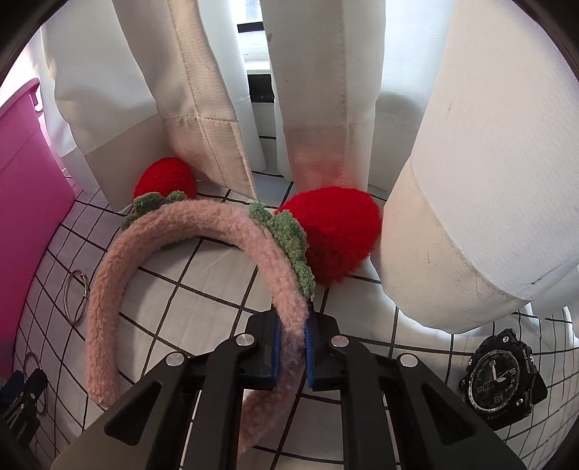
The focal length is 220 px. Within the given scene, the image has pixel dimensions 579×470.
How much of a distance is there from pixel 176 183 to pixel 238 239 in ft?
0.23

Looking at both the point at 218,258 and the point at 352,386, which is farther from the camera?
the point at 218,258

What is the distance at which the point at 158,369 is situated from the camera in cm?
5.9

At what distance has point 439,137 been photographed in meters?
0.07

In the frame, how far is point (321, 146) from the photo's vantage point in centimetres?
12.2

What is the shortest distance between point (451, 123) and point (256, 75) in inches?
5.51

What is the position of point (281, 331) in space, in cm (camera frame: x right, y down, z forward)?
(-0.4, 3.8, 9.4)

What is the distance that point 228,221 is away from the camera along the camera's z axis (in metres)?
0.12

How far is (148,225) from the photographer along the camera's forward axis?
126 mm

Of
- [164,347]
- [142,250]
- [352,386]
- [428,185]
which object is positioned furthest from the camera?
[142,250]

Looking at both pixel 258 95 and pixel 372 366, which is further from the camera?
pixel 258 95

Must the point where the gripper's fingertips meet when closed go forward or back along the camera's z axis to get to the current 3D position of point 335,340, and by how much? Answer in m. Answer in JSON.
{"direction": "back", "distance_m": 0.051}

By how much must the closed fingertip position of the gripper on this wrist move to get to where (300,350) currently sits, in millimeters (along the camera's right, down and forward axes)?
(4, 9, -39)

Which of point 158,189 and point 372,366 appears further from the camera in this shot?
point 158,189

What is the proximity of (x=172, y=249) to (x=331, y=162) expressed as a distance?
0.415ft

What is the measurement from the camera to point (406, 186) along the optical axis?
0.325 ft

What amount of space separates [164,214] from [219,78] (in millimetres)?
90

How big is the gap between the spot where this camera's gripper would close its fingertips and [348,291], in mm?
37

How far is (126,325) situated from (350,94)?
0.647 ft

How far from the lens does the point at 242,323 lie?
0.396ft

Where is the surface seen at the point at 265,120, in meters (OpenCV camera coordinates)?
(-0.020, -0.108, 0.167)

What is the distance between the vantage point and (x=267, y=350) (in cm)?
7.6

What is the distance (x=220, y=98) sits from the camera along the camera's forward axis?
9.2 centimetres

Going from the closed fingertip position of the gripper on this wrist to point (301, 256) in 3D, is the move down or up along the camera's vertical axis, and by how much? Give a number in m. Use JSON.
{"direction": "up", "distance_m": 0.032}

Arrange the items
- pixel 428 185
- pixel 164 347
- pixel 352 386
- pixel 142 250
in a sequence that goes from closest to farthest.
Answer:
pixel 352 386 < pixel 428 185 < pixel 164 347 < pixel 142 250

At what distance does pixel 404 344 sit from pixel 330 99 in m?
0.14

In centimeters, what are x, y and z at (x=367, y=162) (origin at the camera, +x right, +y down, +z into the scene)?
(5.0, -5.5, 12.9)
